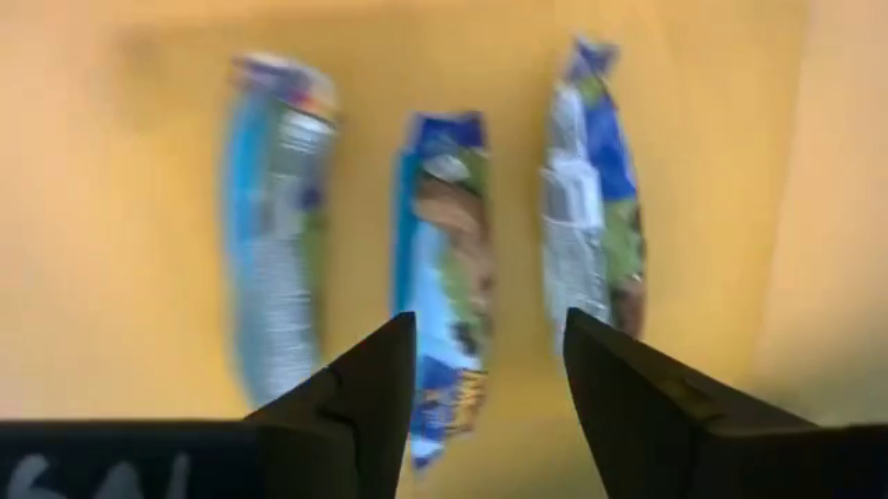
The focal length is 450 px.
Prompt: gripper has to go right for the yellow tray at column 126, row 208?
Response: no

